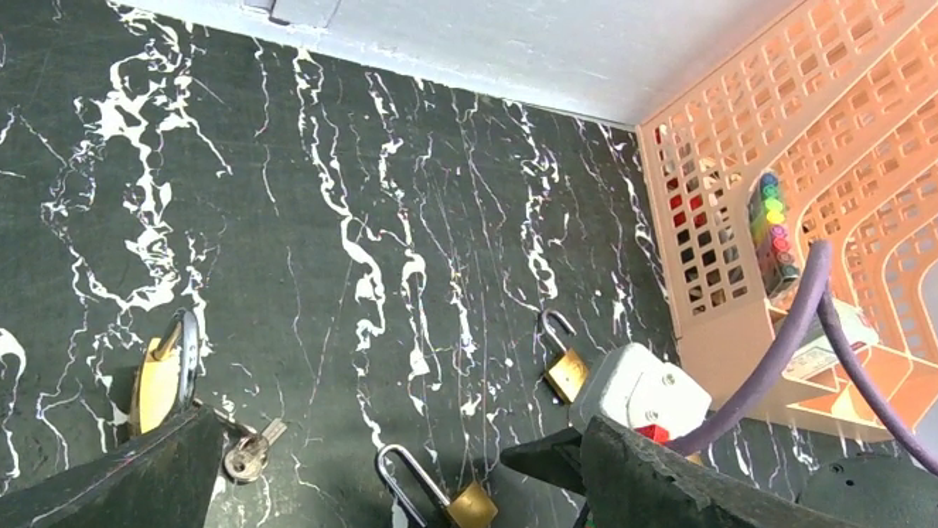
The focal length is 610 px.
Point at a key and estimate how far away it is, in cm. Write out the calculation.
Position in the image: (246, 459)
Opposite edges: (231, 477), (285, 423)
Span in pixels = √((285 - 231)² + (477 - 423)²) = 76 px
Real span ≈ 4.3 cm
Depth = focal length · real span / span in pixels = 610 · 4.3 / 76 = 34.5 cm
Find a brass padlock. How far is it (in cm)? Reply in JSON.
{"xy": [568, 368], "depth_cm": 47.3}
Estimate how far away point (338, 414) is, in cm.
37.6
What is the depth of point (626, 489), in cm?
11.7
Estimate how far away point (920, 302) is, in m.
0.68
